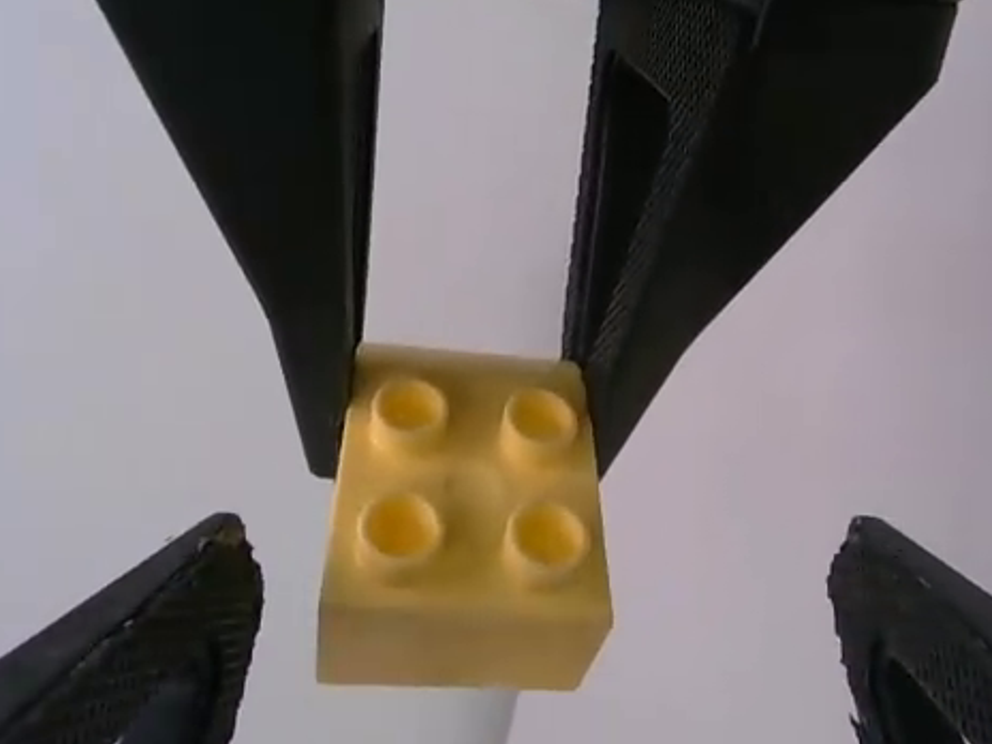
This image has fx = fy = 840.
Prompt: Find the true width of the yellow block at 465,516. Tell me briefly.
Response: My estimate is 30 mm.

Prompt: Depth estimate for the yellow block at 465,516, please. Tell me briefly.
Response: 92 mm, roughly.

